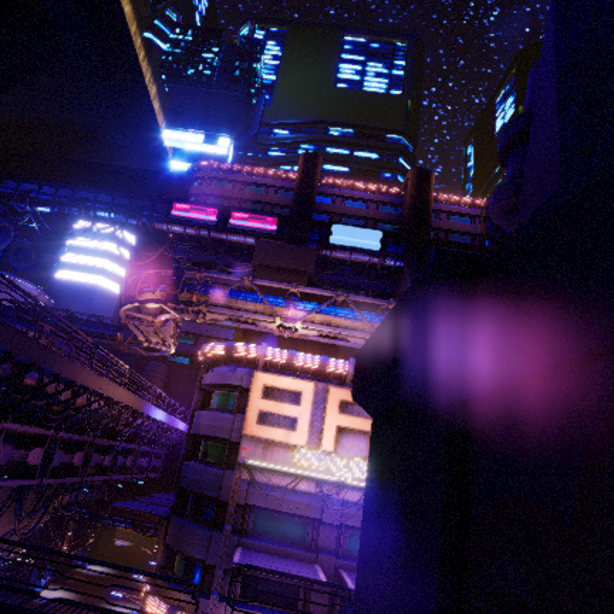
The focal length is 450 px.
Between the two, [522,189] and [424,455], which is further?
[522,189]

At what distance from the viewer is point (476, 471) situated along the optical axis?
3.63 metres

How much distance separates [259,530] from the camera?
79.1 ft

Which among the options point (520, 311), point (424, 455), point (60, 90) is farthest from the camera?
point (60, 90)

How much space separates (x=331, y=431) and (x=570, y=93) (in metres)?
20.6

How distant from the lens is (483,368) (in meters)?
3.46

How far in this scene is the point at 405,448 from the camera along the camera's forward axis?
4974 mm

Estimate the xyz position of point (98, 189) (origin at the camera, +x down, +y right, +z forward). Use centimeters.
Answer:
(-1581, -2811, 5806)

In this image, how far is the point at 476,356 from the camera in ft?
11.9

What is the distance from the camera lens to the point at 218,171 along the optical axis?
67619 mm

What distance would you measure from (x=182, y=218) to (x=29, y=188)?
22.9 metres

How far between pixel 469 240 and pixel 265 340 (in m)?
46.4

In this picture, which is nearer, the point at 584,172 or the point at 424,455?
the point at 584,172

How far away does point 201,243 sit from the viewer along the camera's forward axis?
59678mm

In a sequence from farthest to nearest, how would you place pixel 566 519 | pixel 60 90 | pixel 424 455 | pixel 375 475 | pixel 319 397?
pixel 60 90
pixel 319 397
pixel 375 475
pixel 424 455
pixel 566 519

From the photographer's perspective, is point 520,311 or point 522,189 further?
point 522,189

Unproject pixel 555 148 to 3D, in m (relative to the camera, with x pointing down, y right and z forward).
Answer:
(-2.49, 3.82, 7.65)

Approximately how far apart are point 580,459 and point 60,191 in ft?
224

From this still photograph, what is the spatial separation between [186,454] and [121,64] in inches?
2715

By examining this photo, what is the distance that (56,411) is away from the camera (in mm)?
20658

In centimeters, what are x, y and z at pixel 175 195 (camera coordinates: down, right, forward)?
(-1780, -2112, 7023)

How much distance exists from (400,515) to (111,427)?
27694 millimetres

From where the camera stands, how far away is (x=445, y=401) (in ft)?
13.4
